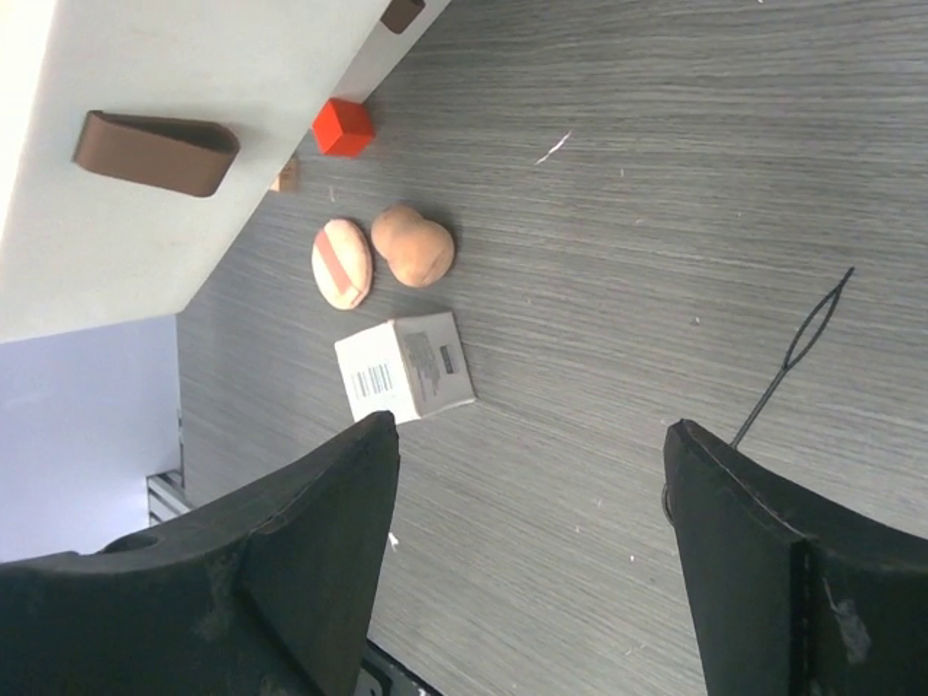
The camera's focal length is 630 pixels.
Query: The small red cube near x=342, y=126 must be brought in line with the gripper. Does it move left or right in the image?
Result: right
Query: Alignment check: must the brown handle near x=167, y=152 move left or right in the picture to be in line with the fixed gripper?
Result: right
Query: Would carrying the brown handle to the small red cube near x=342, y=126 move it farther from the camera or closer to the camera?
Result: farther
